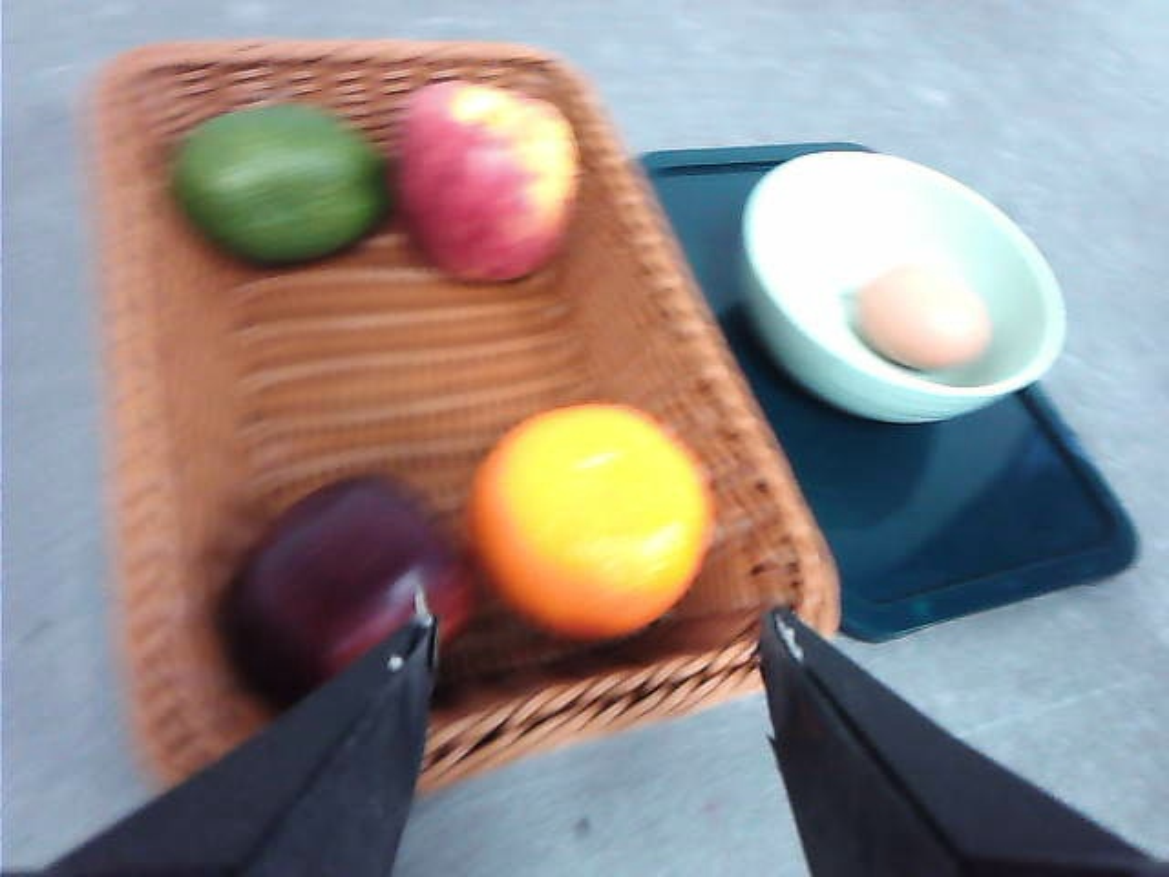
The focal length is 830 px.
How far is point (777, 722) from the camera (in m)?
0.117
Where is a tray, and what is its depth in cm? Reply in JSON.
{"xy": [983, 510], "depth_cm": 36.7}
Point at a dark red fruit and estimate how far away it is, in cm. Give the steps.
Location: (326, 585)
Edges: (225, 627), (446, 539)
Apparent span = sqrt((446 - 225)^2 + (627 - 539)^2) = 238 px
Physical span ≈ 6.3 cm
Depth = focal length * physical span / apparent span = 830 * 6.3 / 238 = 22.0 cm
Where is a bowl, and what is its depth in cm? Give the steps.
Location: (833, 220)
Edges: (744, 286), (1058, 286)
Apparent span = 1058 - 744 = 314 px
Physical span ≈ 14.2 cm
Depth = focal length * physical span / apparent span = 830 * 14.2 / 314 = 37.5 cm
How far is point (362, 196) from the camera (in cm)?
32.8
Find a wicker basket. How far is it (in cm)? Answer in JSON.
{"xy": [265, 384], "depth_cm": 31.4}
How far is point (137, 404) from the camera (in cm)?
24.0
